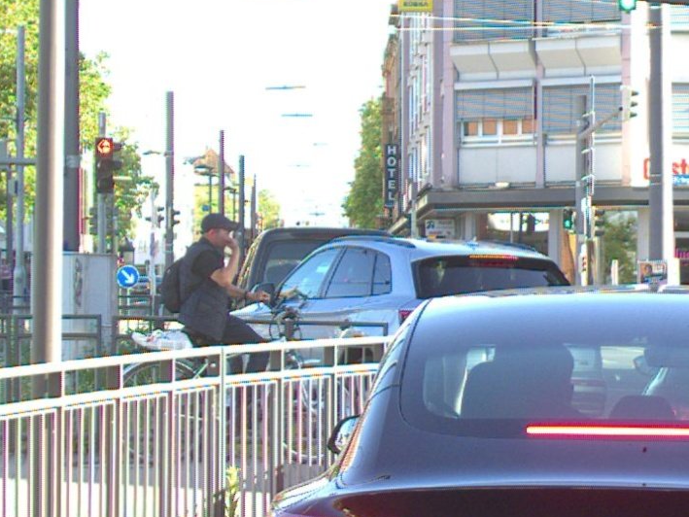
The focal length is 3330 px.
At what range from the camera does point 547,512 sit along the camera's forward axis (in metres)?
6.85

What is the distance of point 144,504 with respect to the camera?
13.2m

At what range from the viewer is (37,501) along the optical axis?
11995 millimetres

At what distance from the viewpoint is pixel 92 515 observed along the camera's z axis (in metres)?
12.6
